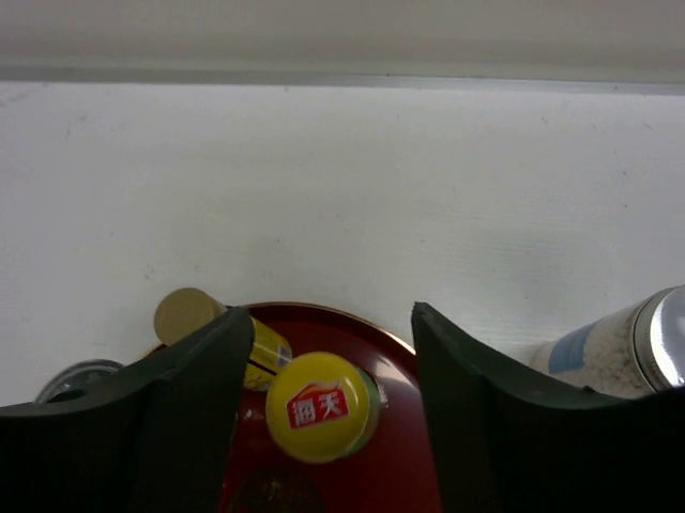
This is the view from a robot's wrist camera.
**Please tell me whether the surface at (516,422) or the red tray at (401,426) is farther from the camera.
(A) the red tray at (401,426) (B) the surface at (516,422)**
A

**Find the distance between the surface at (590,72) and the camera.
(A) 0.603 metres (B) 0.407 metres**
B

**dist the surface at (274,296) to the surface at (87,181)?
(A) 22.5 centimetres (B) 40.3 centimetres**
A

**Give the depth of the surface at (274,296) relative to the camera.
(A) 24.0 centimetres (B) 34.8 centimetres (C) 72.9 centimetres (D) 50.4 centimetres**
B

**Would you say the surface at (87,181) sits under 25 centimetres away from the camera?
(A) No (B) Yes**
A

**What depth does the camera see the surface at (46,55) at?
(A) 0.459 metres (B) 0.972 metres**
A

